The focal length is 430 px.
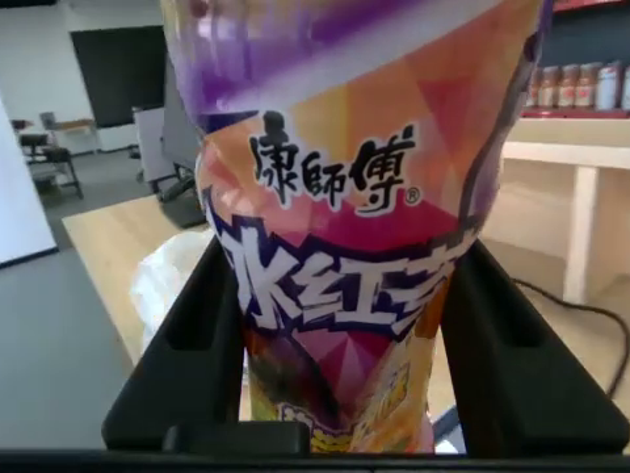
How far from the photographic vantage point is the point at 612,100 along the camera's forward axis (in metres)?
1.671

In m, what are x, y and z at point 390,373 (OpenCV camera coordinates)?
(0.017, 0.030, 0.095)

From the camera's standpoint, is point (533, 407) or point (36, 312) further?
point (36, 312)

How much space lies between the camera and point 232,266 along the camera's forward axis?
8.5 centimetres

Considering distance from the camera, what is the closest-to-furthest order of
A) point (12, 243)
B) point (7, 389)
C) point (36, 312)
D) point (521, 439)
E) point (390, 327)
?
point (521, 439) < point (390, 327) < point (7, 389) < point (36, 312) < point (12, 243)

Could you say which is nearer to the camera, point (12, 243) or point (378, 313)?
point (378, 313)

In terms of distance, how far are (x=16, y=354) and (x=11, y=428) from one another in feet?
1.968

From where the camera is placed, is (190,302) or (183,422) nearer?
(183,422)

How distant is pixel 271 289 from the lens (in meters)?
0.081

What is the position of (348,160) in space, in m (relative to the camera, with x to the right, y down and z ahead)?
(0.005, -0.011, 0.064)

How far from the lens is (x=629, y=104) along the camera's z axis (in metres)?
1.632

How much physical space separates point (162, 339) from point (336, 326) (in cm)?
3.3

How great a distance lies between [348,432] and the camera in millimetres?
103

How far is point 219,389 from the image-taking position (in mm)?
73

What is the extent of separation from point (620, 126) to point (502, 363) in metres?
0.470

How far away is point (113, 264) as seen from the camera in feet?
2.313

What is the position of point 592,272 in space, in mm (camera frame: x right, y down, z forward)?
(308, 40, 477)

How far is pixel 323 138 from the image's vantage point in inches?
2.43

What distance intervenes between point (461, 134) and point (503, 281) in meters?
0.043

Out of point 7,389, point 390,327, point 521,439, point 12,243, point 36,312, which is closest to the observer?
point 521,439

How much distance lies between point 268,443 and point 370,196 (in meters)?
0.039

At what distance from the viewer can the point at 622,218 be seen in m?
0.475

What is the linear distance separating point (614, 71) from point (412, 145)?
202.9cm
